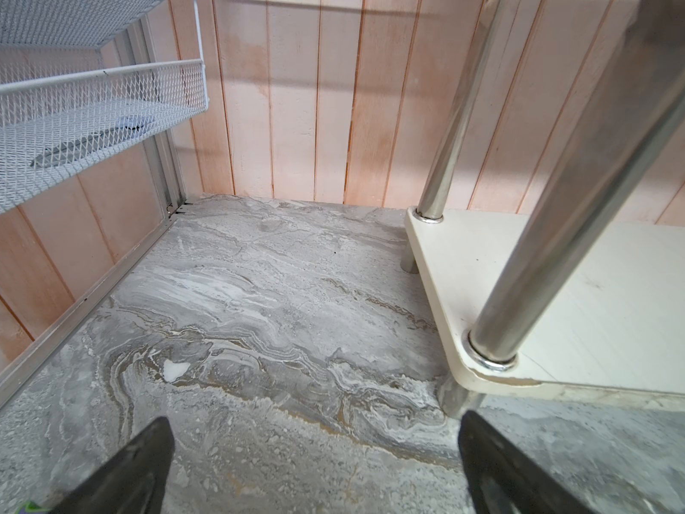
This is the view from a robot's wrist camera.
* **real distance the point at (206,162) to the point at (139,169):** 11 cm
* **true distance the point at (356,292) to the point at (532,82):** 35 cm
* **the point at (532,82) range from camera:** 40 cm
